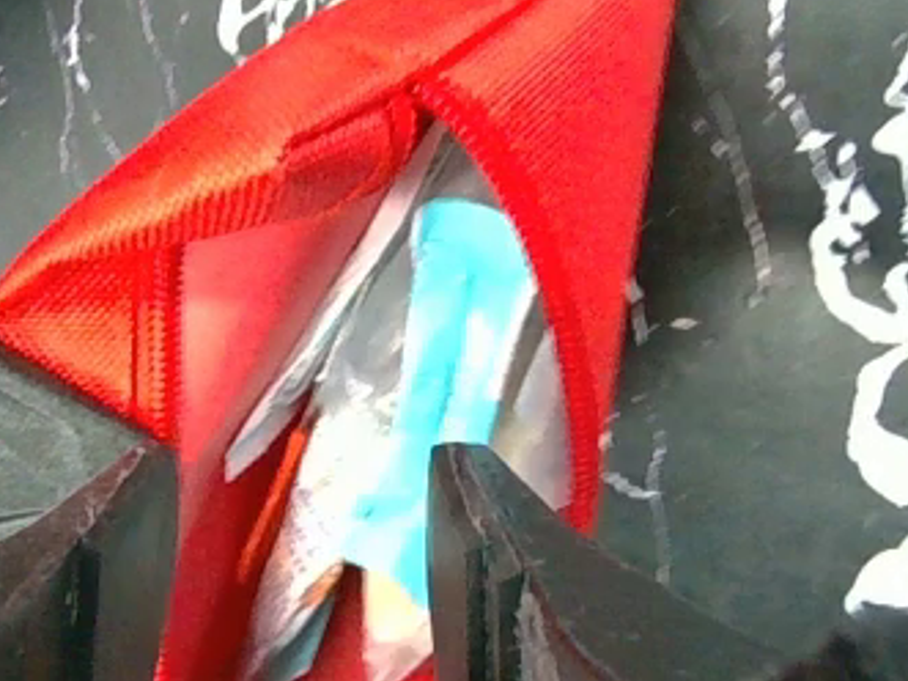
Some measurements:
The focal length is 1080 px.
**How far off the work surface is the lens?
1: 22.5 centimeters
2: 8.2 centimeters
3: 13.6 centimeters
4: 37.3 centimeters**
1

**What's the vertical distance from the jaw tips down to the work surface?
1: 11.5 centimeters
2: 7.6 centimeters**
1

